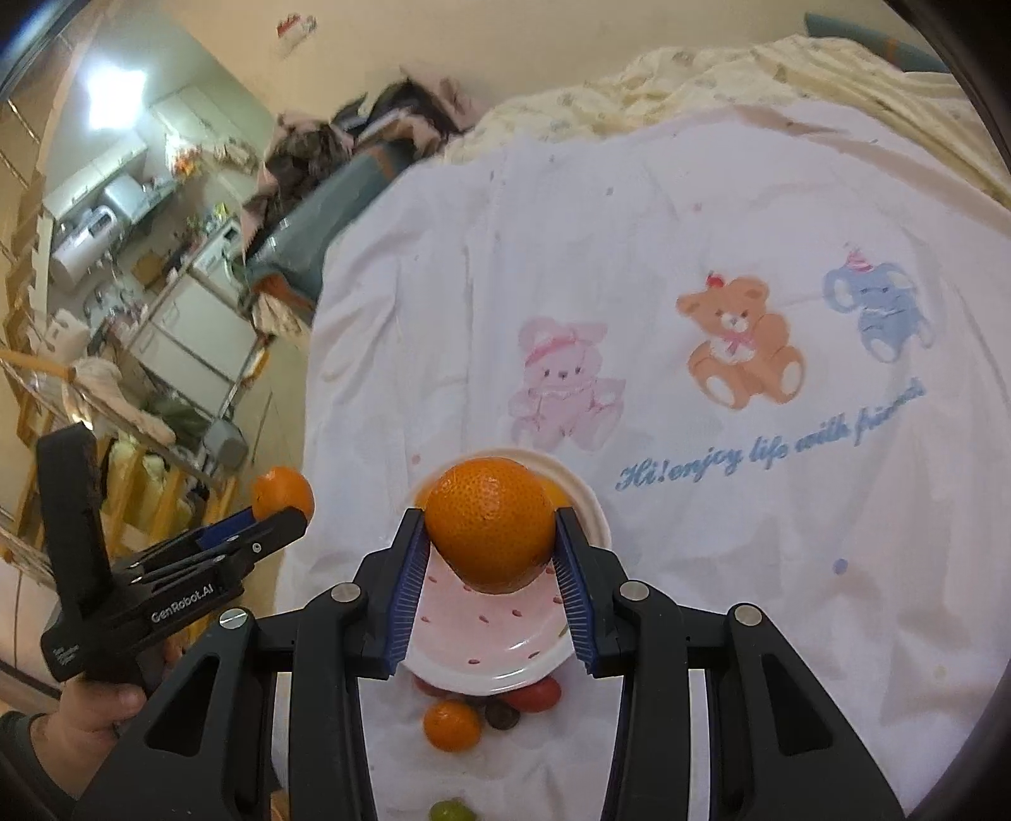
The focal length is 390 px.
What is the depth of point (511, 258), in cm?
45.9
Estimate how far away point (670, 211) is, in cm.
37.8
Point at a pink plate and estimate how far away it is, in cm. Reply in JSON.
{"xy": [500, 657], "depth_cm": 24.4}
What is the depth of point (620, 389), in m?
0.31
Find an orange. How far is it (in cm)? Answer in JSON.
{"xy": [488, 525], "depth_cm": 10.5}
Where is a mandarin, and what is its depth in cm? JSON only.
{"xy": [452, 727], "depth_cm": 20.8}
